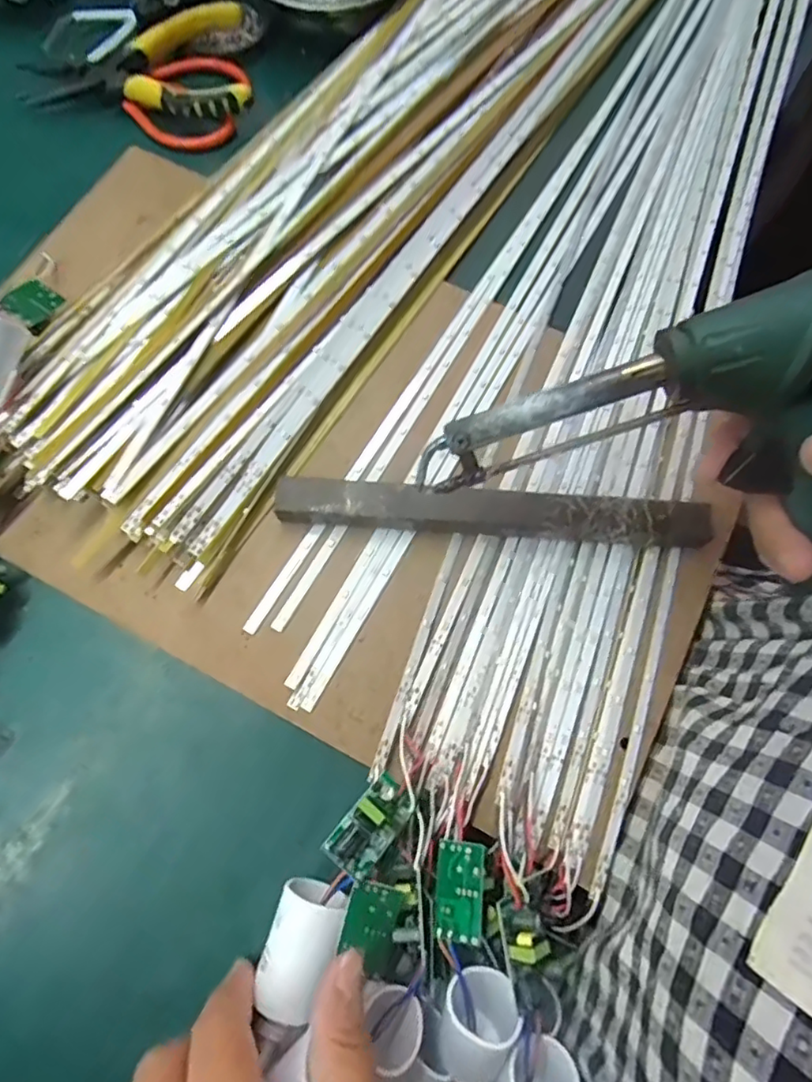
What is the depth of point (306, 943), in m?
0.223
